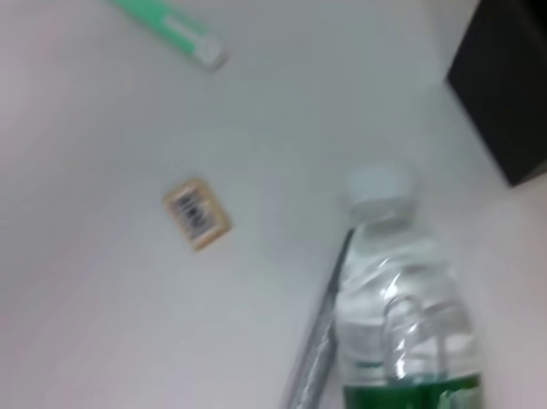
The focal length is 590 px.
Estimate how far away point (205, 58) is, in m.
0.33
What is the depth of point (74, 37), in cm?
34.3
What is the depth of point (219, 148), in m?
0.32
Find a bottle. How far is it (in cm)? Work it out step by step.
Position in the image: (408, 354)
Edges: (339, 292), (455, 284)
Size in the image = sqrt((455 - 339)^2 + (292 - 284)^2) = 116 px
True size: about 5.9 cm
Distance = focal length * true size / size in the image = 590 * 5.9 / 116 = 30.0 cm
